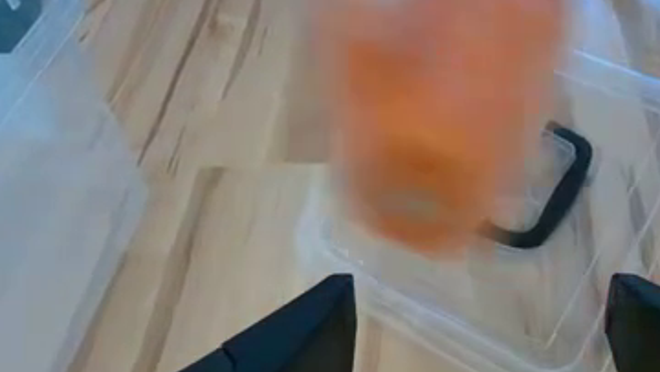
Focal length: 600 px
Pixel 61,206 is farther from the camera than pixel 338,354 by 25 centimetres.
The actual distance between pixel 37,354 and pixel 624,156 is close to 37 centimetres.
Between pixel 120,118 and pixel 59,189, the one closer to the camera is pixel 59,189.
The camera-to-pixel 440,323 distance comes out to 32 centimetres.
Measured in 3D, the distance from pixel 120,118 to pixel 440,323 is 28 centimetres.
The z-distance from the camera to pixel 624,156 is 38 centimetres.
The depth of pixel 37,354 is 34 centimetres.
